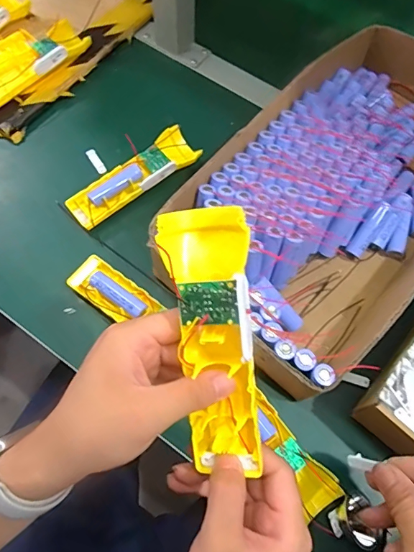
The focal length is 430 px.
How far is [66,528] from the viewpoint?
495 mm

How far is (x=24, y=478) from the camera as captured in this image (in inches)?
9.79

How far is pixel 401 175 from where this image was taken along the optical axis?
508mm

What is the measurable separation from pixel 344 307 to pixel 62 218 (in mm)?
332

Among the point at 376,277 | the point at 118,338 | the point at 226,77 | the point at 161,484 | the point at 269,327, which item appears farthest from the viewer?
the point at 226,77

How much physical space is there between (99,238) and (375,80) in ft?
1.33

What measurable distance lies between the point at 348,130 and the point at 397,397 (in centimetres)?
28.8

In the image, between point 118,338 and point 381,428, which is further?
point 381,428

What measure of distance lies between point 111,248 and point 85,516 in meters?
0.32

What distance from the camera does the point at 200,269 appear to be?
0.26 metres

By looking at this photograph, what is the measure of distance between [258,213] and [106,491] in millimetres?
379

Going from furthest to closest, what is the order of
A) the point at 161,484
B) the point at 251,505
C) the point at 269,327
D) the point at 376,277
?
the point at 161,484 → the point at 376,277 → the point at 269,327 → the point at 251,505

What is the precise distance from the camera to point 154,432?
0.785ft

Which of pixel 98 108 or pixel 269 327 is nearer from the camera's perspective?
pixel 269 327

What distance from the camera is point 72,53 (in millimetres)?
560

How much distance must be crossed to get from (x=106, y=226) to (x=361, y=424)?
1.122 feet

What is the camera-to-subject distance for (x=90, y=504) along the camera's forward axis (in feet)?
1.68

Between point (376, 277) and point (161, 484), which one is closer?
point (376, 277)

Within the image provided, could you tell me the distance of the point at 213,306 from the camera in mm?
240

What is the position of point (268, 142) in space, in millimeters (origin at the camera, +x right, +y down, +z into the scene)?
(67, -145, 466)

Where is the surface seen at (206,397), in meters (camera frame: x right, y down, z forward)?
(0.000, 0.071, 0.251)

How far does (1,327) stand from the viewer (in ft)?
3.92

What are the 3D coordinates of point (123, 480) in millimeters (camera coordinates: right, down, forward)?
(-102, 252, 526)
